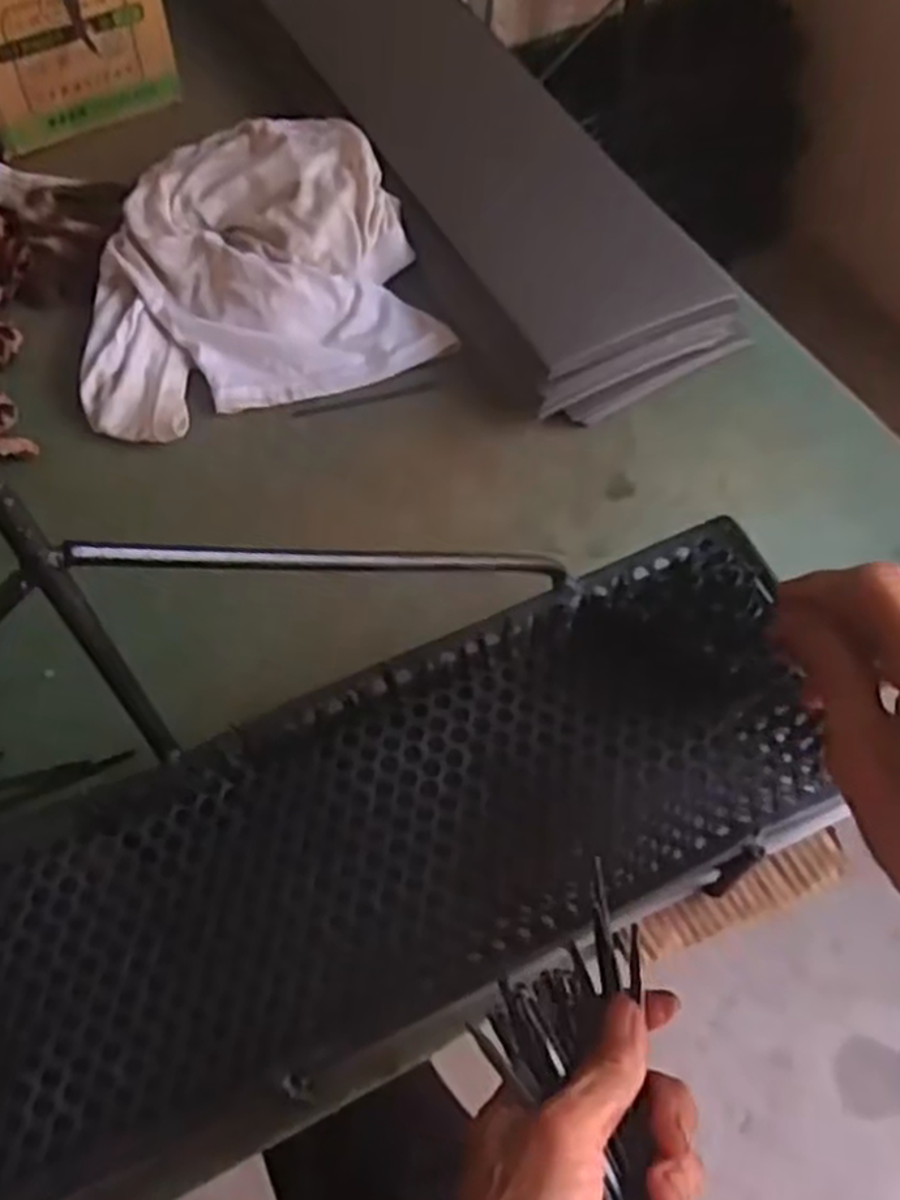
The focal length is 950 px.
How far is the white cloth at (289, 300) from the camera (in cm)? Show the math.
Opposite edges: (78, 385), (413, 251)
Real size ≈ 25.5 cm
Size in pixels = √((413 − 78)² + (385 − 251)²) = 361 px
Distance from the camera = focal length × real size ÷ size in pixels = 950 × 25.5 ÷ 361 = 67.1 cm
